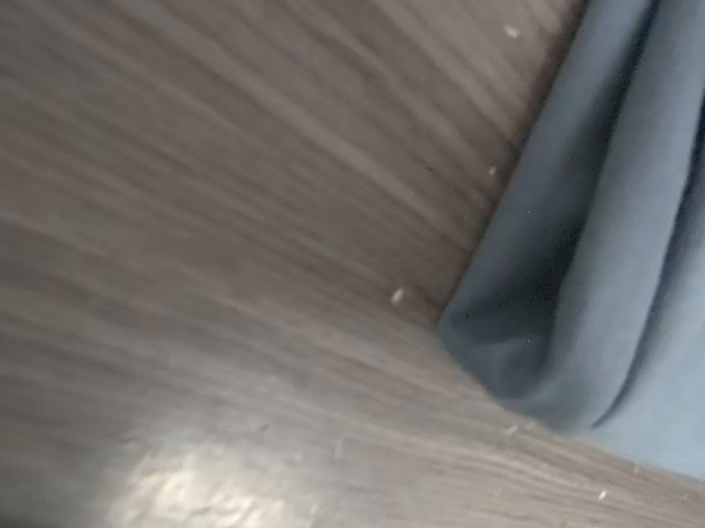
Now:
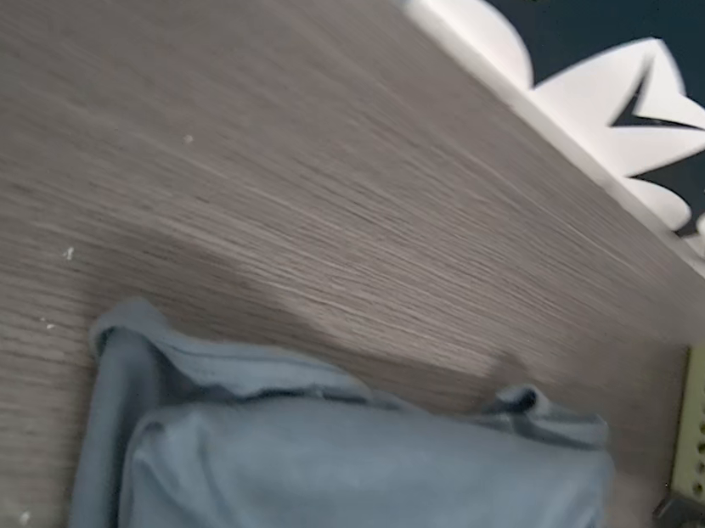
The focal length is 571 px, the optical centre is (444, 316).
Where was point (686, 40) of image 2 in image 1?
out of view
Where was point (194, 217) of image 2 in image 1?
out of view
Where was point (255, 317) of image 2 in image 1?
out of view
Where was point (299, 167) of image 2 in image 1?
out of view
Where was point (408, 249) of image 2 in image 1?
out of view
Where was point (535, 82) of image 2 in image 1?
out of view
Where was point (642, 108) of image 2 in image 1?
out of view
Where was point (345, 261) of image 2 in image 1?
out of view
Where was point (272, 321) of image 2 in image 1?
out of view
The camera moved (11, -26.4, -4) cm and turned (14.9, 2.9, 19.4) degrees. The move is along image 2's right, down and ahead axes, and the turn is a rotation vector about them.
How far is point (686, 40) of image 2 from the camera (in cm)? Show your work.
Same point in image 1: out of view, so can't triangulate
Depth by eye ≈ 34.2 cm
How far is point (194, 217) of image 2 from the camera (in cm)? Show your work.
Same point in image 1: out of view, so can't triangulate
Depth by eye ≈ 20.4 cm
